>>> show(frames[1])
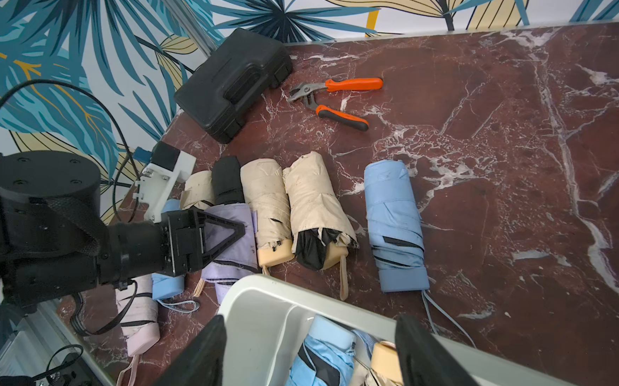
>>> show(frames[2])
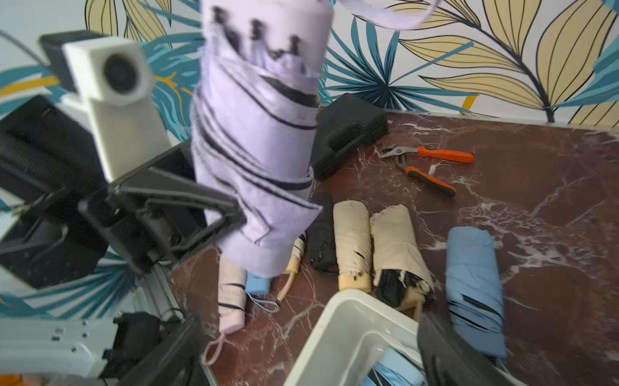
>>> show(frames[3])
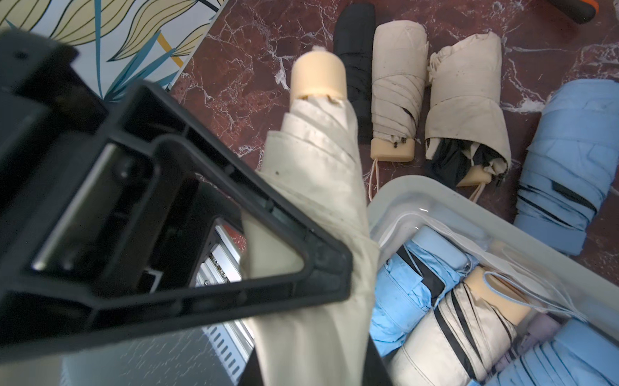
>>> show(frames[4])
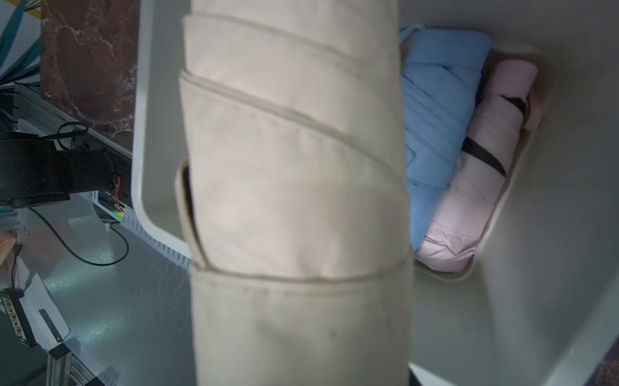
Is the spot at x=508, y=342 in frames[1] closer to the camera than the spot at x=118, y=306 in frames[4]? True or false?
true
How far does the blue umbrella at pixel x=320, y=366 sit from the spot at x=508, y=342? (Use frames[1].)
0.194 m
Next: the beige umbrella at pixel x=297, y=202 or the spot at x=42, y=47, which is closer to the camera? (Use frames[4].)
the beige umbrella at pixel x=297, y=202
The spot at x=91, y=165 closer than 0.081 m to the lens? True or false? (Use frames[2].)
false
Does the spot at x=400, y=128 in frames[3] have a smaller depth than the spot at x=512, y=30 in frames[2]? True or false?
true
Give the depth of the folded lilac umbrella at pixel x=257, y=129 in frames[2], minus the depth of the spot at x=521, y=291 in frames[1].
-0.152 m
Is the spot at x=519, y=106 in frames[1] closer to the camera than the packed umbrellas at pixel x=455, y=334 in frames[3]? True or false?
false
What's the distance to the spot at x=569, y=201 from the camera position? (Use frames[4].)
0.130 m
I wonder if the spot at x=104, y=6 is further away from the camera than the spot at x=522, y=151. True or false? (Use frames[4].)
true
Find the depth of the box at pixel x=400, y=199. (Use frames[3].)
0.184 m
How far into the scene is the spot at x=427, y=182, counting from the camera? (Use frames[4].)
0.172 m
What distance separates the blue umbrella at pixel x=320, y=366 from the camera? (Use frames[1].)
0.247 m
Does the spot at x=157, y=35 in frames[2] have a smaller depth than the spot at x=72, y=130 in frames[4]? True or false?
false
